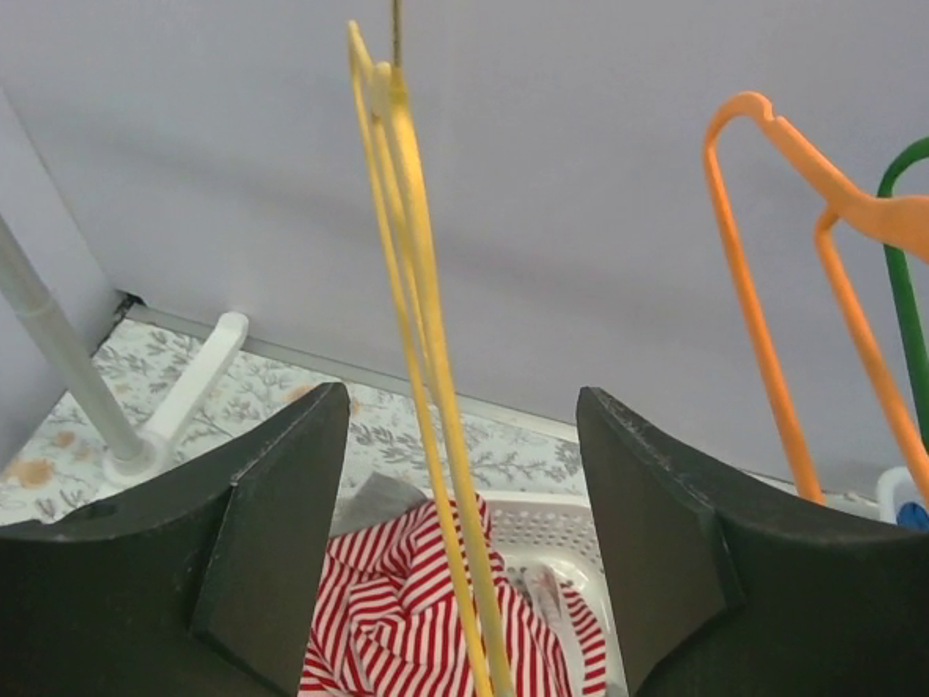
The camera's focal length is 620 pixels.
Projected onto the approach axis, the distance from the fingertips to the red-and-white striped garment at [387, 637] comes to 22 millimetres.
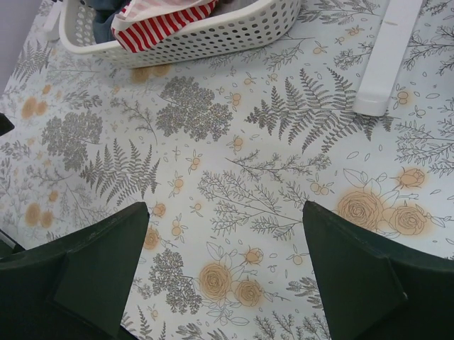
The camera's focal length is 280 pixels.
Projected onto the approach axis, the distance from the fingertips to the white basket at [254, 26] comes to 231 millimetres.
